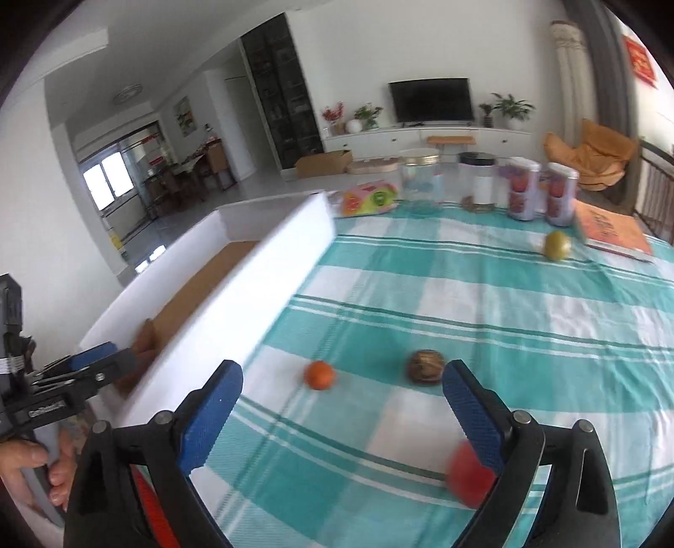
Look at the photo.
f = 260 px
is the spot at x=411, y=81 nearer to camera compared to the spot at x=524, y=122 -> no
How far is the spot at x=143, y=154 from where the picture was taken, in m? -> Relative to the camera, the spot at x=143, y=154 sits at a depth of 3.66 m.
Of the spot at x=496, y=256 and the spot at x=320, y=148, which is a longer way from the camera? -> Seen from the camera, of the spot at x=496, y=256 and the spot at x=320, y=148 the further one is the spot at x=320, y=148.
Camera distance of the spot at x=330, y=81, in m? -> The depth at the spot at x=330, y=81 is 2.34 m.
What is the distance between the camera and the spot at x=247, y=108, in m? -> Along the camera's viewing axis, the spot at x=247, y=108 is 3.61 m out.
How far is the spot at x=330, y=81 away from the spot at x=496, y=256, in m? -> The spot at x=330, y=81 and the spot at x=496, y=256 sit about 3.15 m from each other.
